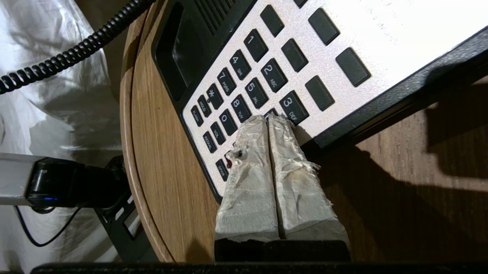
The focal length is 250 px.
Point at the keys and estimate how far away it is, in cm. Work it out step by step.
Position in the image: (256, 91)
Edges: (249, 81), (262, 105)
Apparent size = √((262 - 249)² + (105 - 81)²) = 27 px
Physical size ≈ 1.6 cm
Depth = focal length · physical size / apparent size = 250 · 1.6 / 27 = 14.8 cm
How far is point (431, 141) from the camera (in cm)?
11.7
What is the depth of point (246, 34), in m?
0.14
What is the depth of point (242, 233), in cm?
7.2
